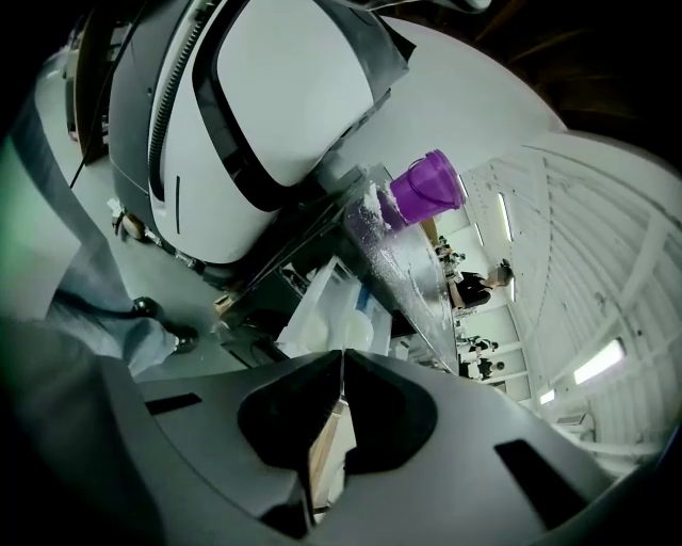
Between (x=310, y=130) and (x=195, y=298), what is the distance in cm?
87.3

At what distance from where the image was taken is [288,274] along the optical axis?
0.792ft

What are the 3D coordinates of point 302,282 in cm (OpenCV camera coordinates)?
(-6.5, 1.6, 24.4)

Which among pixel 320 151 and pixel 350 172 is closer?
pixel 320 151

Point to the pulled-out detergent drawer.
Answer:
[325,309]

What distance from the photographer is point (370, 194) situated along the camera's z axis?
26.3 cm

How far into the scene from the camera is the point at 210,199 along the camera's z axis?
304mm

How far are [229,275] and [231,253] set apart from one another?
167 millimetres

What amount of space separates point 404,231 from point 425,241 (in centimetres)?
27.7

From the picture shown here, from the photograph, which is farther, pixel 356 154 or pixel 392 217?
pixel 356 154

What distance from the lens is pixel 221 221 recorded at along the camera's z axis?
14.67 inches

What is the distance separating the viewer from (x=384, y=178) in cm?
42.0

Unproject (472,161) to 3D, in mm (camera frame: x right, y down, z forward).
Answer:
(1140, -979, 1025)

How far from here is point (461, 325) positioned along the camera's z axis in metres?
4.861

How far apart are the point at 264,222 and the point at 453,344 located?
2.406ft

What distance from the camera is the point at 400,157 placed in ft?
3.839

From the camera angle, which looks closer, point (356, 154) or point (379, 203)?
point (379, 203)

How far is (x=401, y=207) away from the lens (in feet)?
1.272
